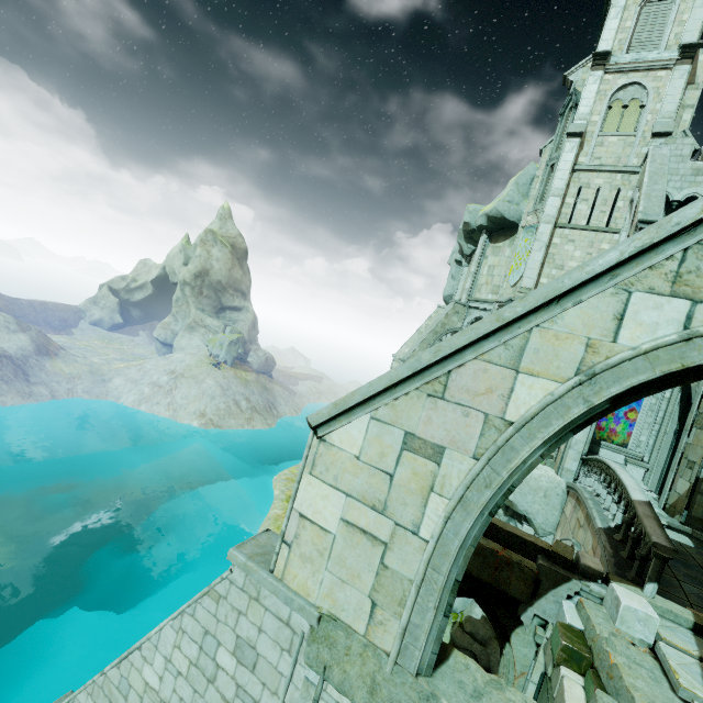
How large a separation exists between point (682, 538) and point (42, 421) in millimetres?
48346

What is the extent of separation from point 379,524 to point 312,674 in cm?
220

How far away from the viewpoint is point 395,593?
4141 millimetres

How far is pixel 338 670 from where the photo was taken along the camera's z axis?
4312 mm

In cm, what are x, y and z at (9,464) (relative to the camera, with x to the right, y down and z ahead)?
(-2960, 974, 3041)

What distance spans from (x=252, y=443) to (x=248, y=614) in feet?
148

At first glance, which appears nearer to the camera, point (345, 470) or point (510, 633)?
point (345, 470)

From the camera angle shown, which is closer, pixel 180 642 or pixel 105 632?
pixel 180 642

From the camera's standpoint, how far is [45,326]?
194 feet

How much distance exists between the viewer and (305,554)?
4.72 meters

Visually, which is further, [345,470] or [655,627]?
[655,627]

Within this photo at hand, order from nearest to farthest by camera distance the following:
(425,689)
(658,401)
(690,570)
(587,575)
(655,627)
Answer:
(425,689), (655,627), (587,575), (690,570), (658,401)

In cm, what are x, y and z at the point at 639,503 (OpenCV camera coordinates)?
(646, 341, 788)

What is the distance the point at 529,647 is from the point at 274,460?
45713mm

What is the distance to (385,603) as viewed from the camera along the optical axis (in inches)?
165

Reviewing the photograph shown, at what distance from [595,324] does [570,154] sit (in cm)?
2338

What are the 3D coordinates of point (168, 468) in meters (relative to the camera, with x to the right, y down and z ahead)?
(-19.84, 12.69, 38.12)

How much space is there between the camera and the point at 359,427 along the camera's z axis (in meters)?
4.55

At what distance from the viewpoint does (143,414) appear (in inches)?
1714

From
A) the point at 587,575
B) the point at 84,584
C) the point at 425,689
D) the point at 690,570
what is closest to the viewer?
the point at 425,689

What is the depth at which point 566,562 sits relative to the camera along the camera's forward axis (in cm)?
691

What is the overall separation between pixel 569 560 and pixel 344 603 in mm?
5100

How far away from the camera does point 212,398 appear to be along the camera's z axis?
1876 inches
